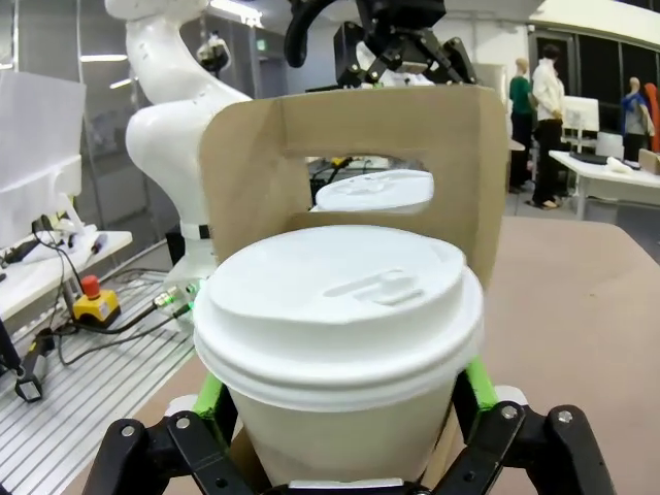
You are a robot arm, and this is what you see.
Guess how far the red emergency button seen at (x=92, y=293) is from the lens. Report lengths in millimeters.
roughly 658 millimeters

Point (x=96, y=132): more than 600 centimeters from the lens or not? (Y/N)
N

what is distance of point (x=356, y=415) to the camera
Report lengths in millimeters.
roughly 76 millimeters

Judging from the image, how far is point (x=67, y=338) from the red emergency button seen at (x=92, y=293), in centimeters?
roughly 11 centimeters

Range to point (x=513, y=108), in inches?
roughly 153 inches

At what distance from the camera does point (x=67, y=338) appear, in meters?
roughly 0.62 meters

